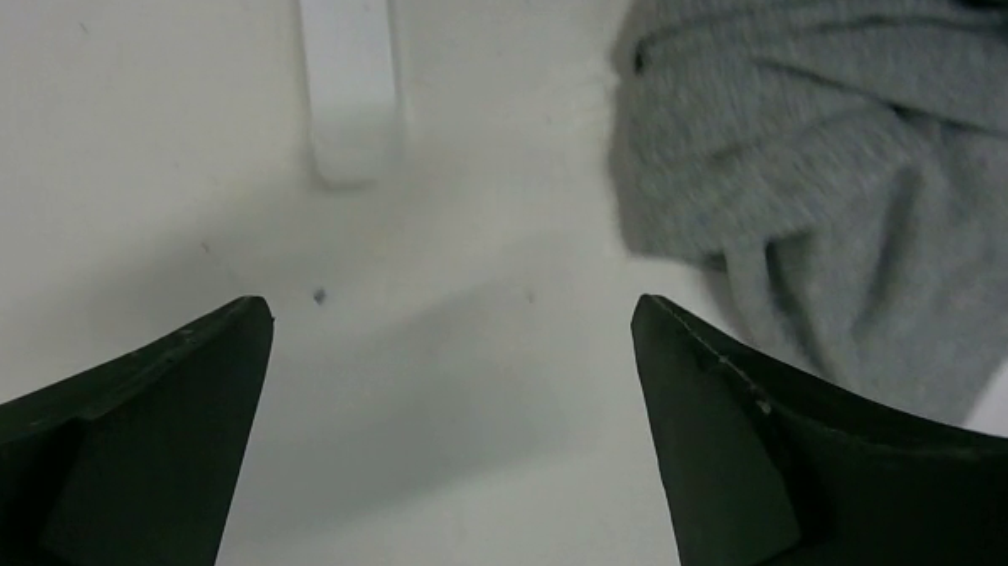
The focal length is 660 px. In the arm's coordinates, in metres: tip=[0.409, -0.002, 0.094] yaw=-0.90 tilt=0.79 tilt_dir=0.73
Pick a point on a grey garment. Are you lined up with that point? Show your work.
Grey garment: pixel (811, 140)
Spot straight below the gripper: (472, 260)
Gap right in the picture: about 0.103 m
Gap up in the picture: about 0.041 m
Picture right, in the arm's axes = (cos(yaw), sin(yaw)) = (cos(-0.90), sin(-0.90)) = (0.622, -0.783)
Picture up, in the arm's axes = (-sin(yaw), cos(yaw)) = (0.783, 0.622)
Move = gap right * picture right + gap up * picture up = 0.103 * (0.622, -0.783) + 0.041 * (0.783, 0.622) = (0.096, -0.055) m
New position = tip + move = (0.409, -0.002) + (0.096, -0.055) = (0.505, -0.057) m
Distance to move = sqrt(0.096^2 + (-0.055)^2) = 0.111 m
Lined up (within 0.02 m)? 0.111 >= 0.02, so no
